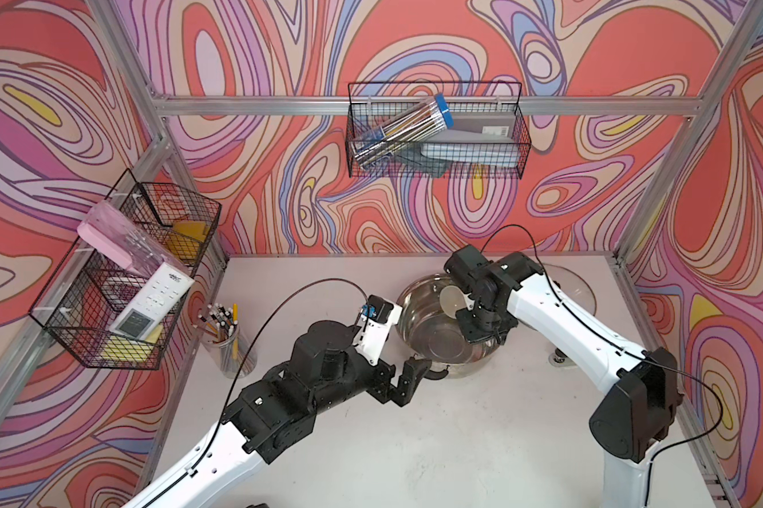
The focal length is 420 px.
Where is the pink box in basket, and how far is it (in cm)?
(117, 234), 72.0 cm
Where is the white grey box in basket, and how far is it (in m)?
(473, 138), 0.897 m
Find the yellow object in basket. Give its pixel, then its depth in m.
(185, 238), 0.791 m
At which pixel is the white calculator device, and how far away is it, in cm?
(163, 292), 69.4 cm
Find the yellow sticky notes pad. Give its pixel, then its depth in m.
(117, 349), 0.736 m
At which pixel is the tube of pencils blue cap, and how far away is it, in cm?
(370, 150), 82.2 cm
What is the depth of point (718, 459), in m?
0.905
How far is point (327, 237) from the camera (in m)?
1.219
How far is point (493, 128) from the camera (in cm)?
90.1
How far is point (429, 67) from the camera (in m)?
0.880
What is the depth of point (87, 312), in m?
0.704
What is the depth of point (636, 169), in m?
1.066
